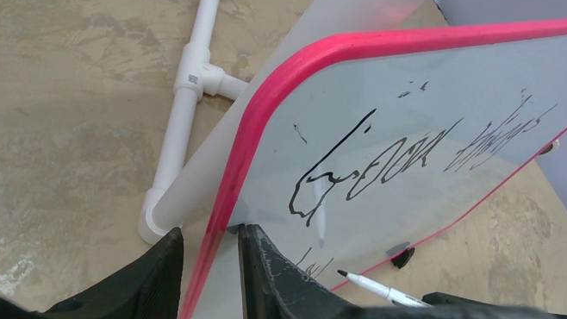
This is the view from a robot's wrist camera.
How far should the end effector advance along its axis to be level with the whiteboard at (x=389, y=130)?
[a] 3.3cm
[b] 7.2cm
[a] 3.3cm
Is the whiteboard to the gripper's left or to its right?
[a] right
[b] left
[a] right
